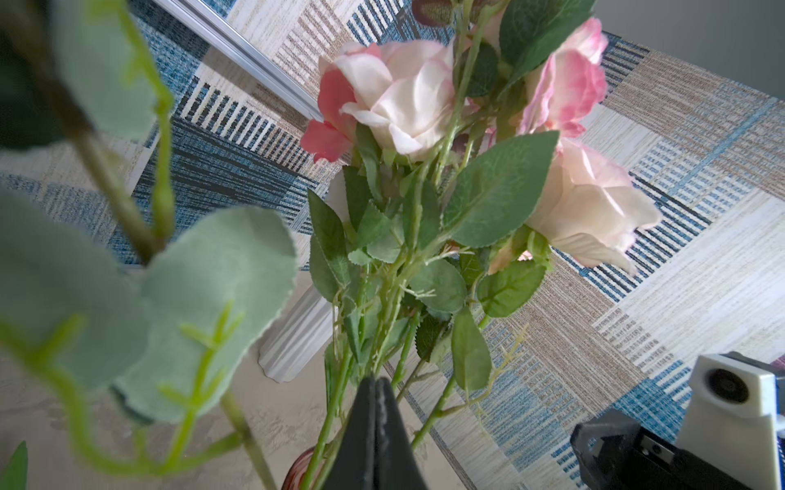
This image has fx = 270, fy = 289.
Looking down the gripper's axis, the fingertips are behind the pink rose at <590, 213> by 7 centimeters.
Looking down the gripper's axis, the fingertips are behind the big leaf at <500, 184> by 5 centimeters.
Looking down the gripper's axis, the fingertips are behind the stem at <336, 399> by 5 centimeters.
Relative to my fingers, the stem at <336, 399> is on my left.
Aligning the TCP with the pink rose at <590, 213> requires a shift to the right.
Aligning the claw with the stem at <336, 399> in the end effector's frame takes 3 centimeters to the left and 8 centimeters down.
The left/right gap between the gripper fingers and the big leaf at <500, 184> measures 5 centimeters to the right.
